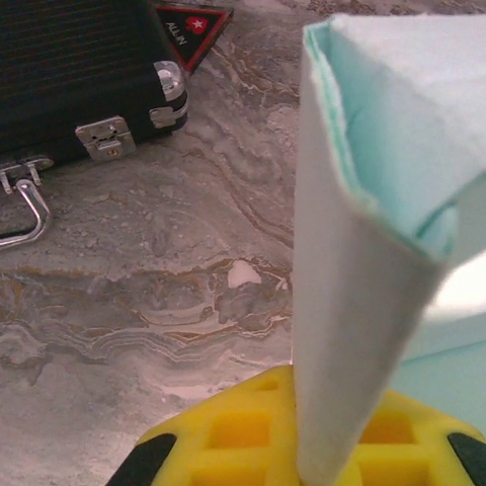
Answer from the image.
Query: how far is the hand from the paper box near (x=462, y=120) at the finger tips
In cm, please. Digits only.
Result: 6.9
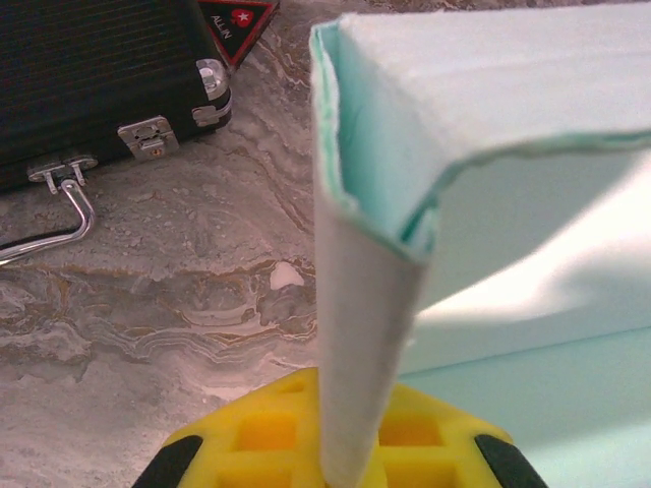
Query: how far is the hand from the ribbed black rectangular case near (x=93, y=71) at the finger tips
In cm, please. Digits only.
Result: 20.4
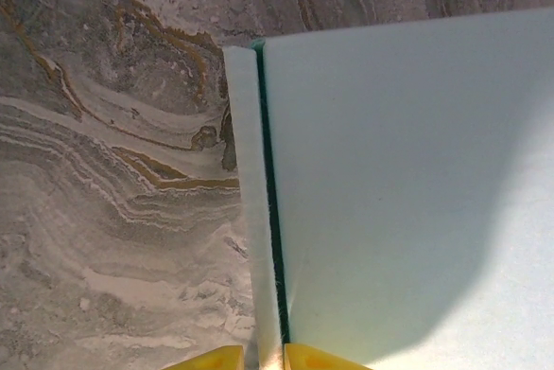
Query: how far is the hand from the paper box near (x=403, y=187) at the finger tips
In cm, please. Digits only.
Result: 5.7
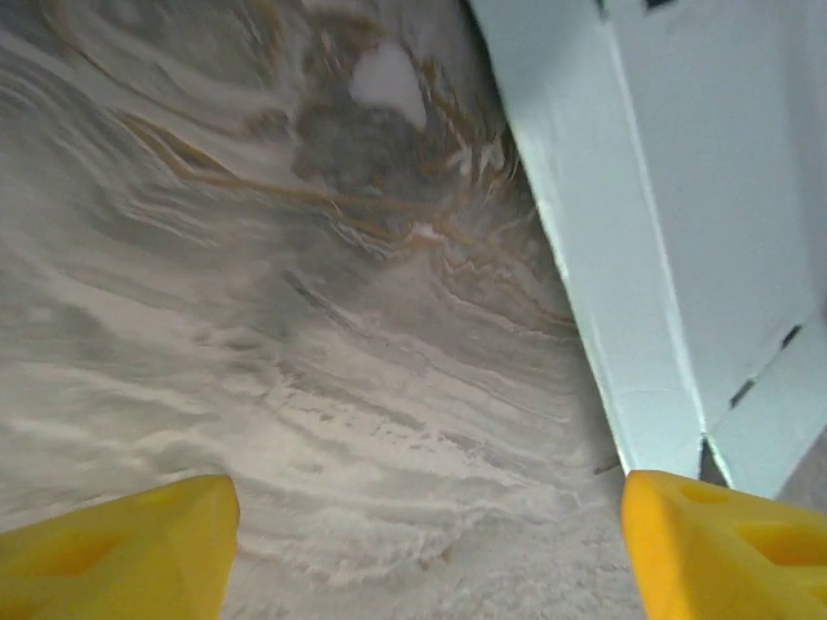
Query: how far is the hand from the paper box near (x=685, y=194) at the finger tips
In cm, please. Digits only.
Result: 13.6
